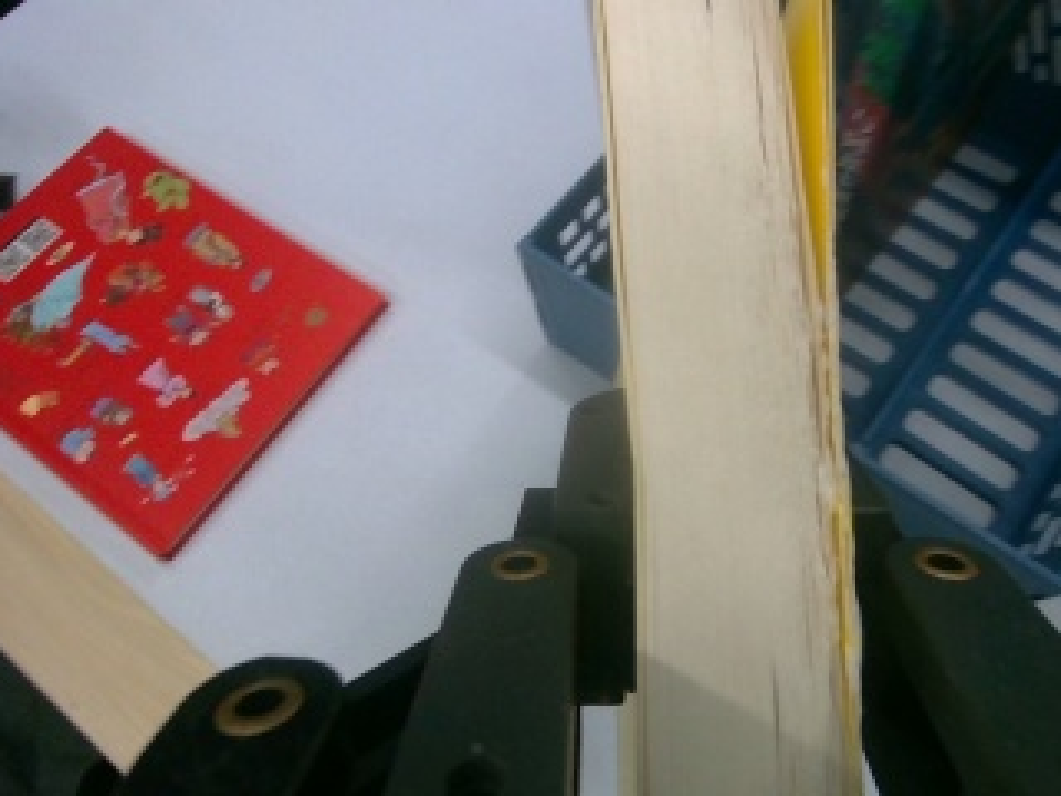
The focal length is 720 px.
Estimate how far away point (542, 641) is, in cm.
6.1
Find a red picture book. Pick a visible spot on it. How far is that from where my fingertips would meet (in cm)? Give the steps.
Where the fingertips would meet: pixel (679, 440), depth: about 11.2 cm
Red picture book: pixel (137, 326), depth: about 40.3 cm
Forward = object depth - fingertip depth = 40.3 - 11.2 = 29.1 cm
Right of the fingertips: about -28.1 cm
Down from the fingertips: about -4.7 cm
Distance = sqrt(forward^2 + right^2 + down^2) = sqrt(29.1^2 + (-28.1)^2 + (-4.7)^2) = 40.7 cm
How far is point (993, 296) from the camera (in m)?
0.387
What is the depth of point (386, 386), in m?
0.391
